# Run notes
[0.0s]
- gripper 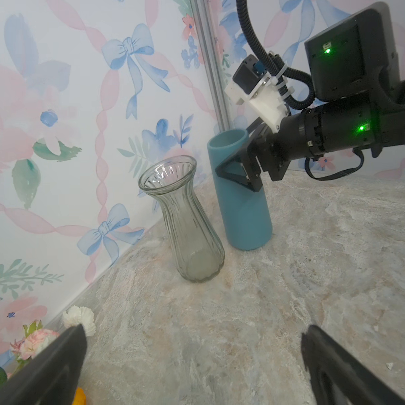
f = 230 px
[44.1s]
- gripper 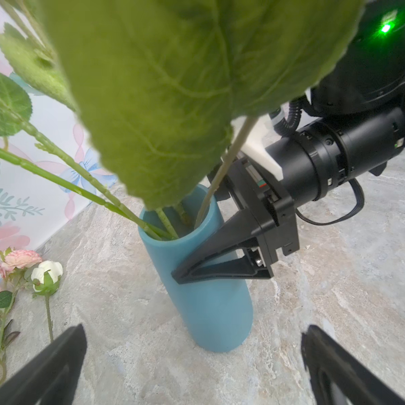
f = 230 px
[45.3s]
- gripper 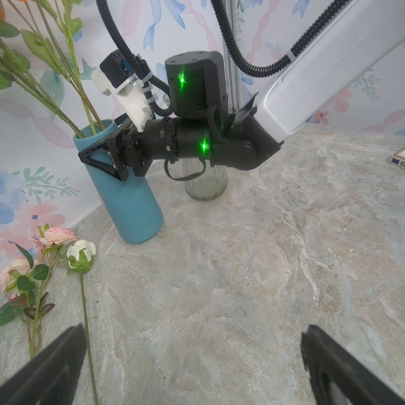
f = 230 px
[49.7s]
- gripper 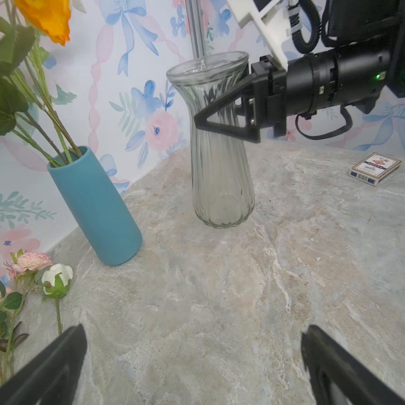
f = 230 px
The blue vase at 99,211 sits 0.396 metres from the camera.
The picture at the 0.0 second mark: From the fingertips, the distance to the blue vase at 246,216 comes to 0.349 metres.
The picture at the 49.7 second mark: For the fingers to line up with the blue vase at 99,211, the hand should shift 0.160 metres to the left.
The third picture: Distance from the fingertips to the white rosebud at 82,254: 0.405 metres.
